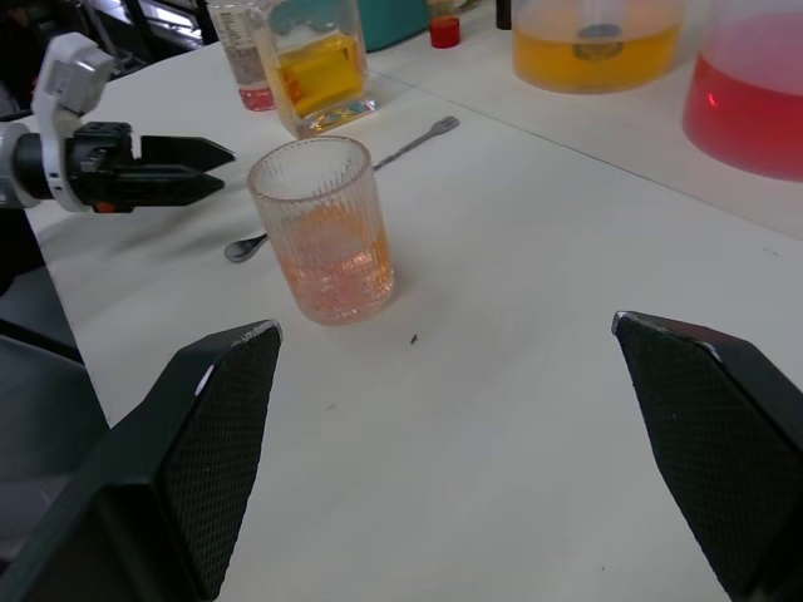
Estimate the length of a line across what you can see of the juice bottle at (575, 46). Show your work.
Actual size ≈ 15.4 cm
Opposite edges: (513, 46), (675, 46)
Size in the image = 675 − 513 = 162 px
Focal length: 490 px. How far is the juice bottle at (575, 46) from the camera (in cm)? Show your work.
Distance from the camera = focal length × actual size ÷ size in the image = 490 × 15.4 ÷ 162 = 46.6 cm
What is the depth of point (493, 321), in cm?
28.8
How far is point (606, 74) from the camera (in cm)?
46.4
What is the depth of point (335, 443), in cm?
24.4
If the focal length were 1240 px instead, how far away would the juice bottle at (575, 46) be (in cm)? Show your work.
Distance from the camera = focal length × actual size ÷ size in the image = 1240 × 15.4 ÷ 162 = 117.9 cm
